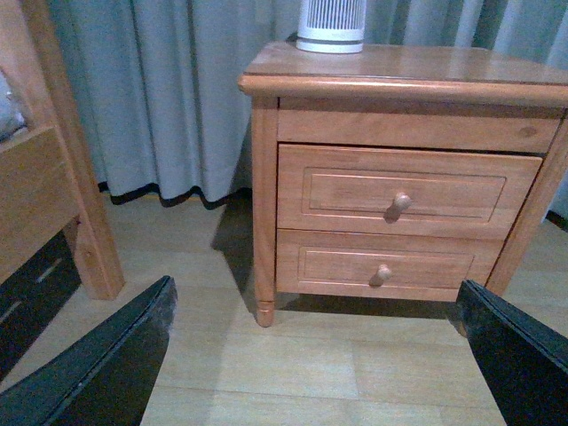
Who's farther from the camera here, the spot at pixel (331, 224) or the spot at pixel (358, 131)?
the spot at pixel (331, 224)
Seen from the camera, which is farther off, the spot at pixel (376, 265) or the spot at pixel (279, 31)?
the spot at pixel (279, 31)
So how far away from us is the spot at pixel (305, 398) in this picture, in centimeters?
59 centimeters
Let me know the depth of the spot at pixel (263, 142). Give it in centimeters.
48 centimeters
